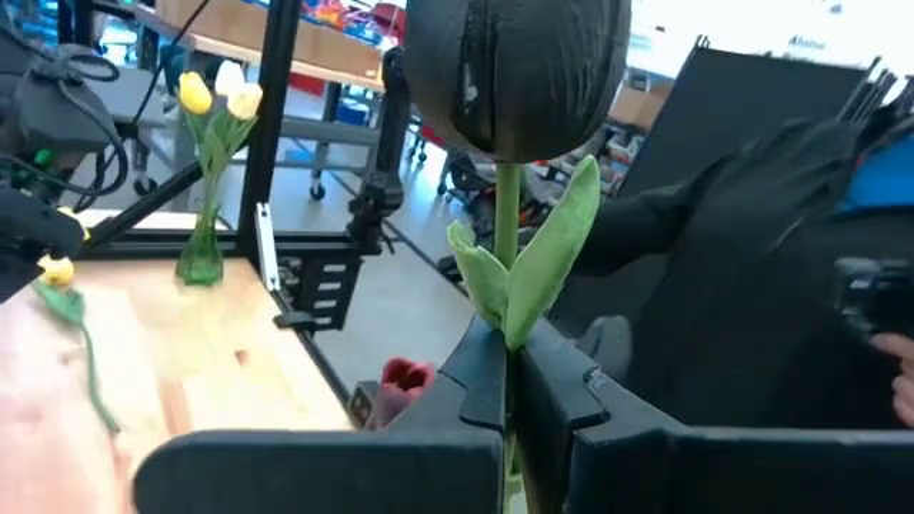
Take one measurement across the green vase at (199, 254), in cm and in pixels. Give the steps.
Actual size ≈ 11.4 cm
Opposite edges: (199, 212), (199, 284)
Apparent size = 284 − 212 = 72 px
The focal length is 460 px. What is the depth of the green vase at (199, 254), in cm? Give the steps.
Depth = focal length × actual size / apparent size = 460 × 11.4 / 72 = 72.8 cm
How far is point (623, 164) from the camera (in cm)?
336.2
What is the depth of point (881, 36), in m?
2.33
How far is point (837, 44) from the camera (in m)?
2.47
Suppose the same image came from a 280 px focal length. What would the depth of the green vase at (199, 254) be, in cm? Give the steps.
Depth = focal length × actual size / apparent size = 280 × 11.4 / 72 = 44.3 cm
